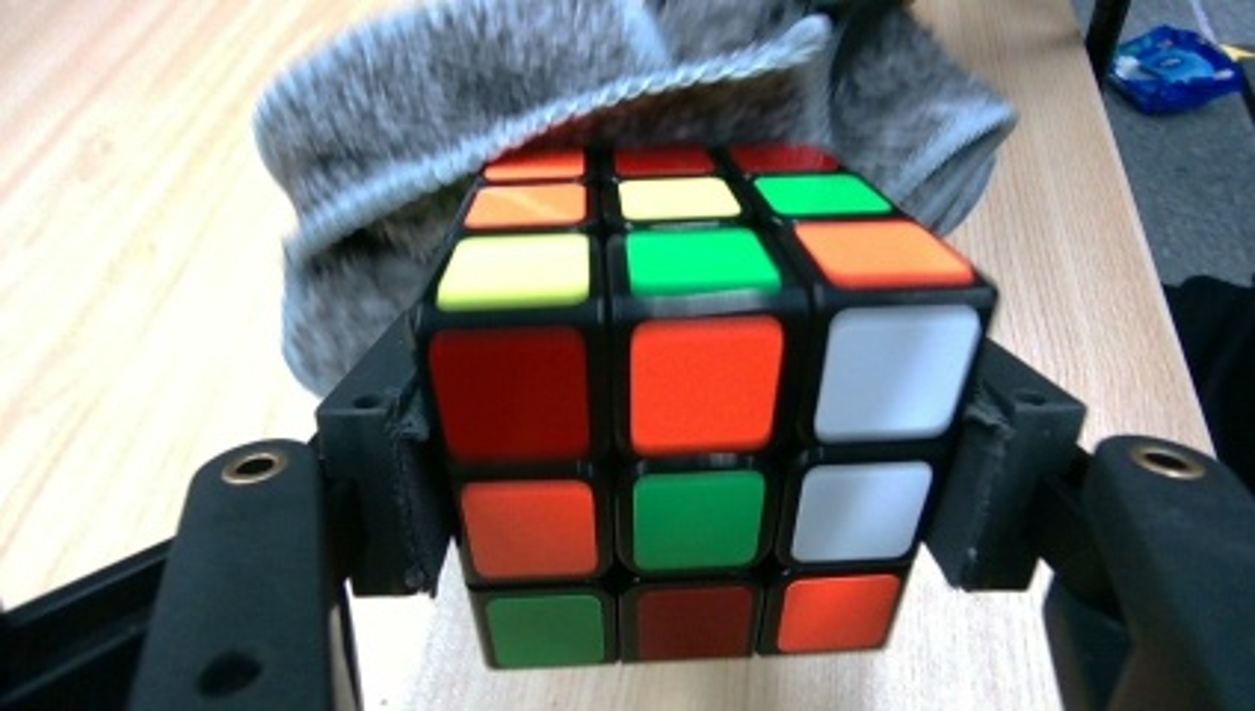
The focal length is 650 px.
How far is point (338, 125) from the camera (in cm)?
11.4
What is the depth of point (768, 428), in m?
0.074
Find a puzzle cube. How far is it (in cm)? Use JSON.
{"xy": [697, 431], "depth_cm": 7.4}
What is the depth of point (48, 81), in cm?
33.7
